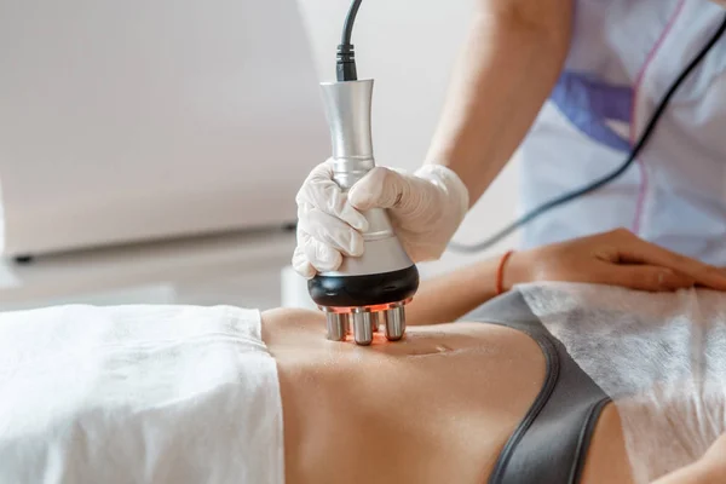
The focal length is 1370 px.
**Find the distance between the rf cavitation handpiece and the camera. Roughly is fine.**
1.0 metres

**Range to point (503, 346)? Roughly is fine.**
1.1 metres

**Distance of the white latex glove from the lens? Roughly is fine.**
1.0 metres

**Is the red string bracelet nearer than 2.2 metres to the camera or not? Reply YES or NO.**
YES

**i need the depth for point (263, 259)
Roughly is fine.**
1.5 metres

**Distance from the red string bracelet seen at (502, 272) to the rf cavitation handpiece seen at (382, 254)? Roughly is fine.**
0.3 metres

